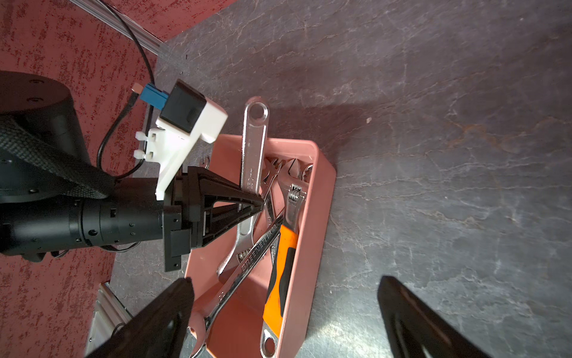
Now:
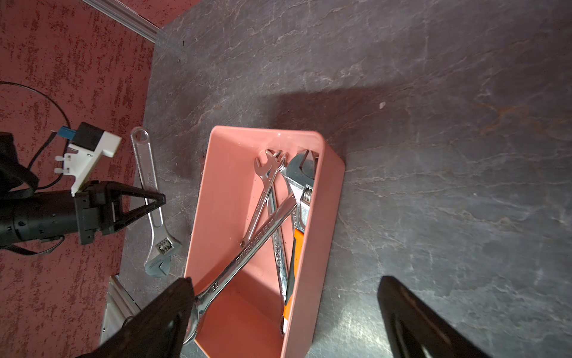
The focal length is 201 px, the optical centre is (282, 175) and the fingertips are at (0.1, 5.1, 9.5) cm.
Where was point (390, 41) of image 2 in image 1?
[375, 65]
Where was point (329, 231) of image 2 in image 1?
[322, 231]
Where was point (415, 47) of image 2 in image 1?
[396, 72]
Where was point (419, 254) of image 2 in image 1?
[401, 250]
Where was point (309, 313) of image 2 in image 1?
[303, 309]
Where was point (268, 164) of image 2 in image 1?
[266, 171]
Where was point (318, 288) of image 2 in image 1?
[312, 285]
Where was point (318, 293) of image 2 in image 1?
[311, 290]
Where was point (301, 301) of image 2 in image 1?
[296, 298]
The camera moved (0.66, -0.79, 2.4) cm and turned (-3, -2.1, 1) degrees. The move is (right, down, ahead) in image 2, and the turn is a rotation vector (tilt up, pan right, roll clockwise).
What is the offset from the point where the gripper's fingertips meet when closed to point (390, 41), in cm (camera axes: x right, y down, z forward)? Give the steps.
Same point in image 1: (375, 65)
Lens distortion: small
Without the rotation = (375, 65) rotated by (3, 2.1, -1) degrees = (385, 47)
Parallax in y = 47 - 41 = 6 px, too small to triangulate
Estimated depth ≈ 22.5 cm
Right of the camera ≈ 12.1 cm
Down from the camera ≈ -14.1 cm
From the fingertips = (right, down, depth) - fingertips = (12.1, -14.1, 22.5) - (0.1, 5.1, 9.5) = (12.0, -19.2, 13.0) cm
Between the fingers? no
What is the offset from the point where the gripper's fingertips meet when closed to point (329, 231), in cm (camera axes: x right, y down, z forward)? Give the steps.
Same point in image 1: (322, 231)
Lens distortion: small
Without the rotation = (322, 231) rotated by (3, 2.1, -1) degrees = (330, 219)
Parallax in y = 219 - 231 = -12 px
Pixels from centre = 219 - 175 = 44 px
Depth = (focal length × move down - pixels from centre × move ahead) / parallax = (201 × (-0.79) - 44 × 2.4) / (-12) = (-158.79 - 105.6) / (-12) = -264.39 / (-12) = 22.0 cm
Right of the camera ≈ 5.2 cm
Down from the camera ≈ 5.7 cm
From the fingertips = (right, down, depth) - fingertips = (5.2, 5.7, 22.0) - (0.1, 5.1, 9.5) = (5.1, 0.6, 12.5) cm
Between the fingers? no
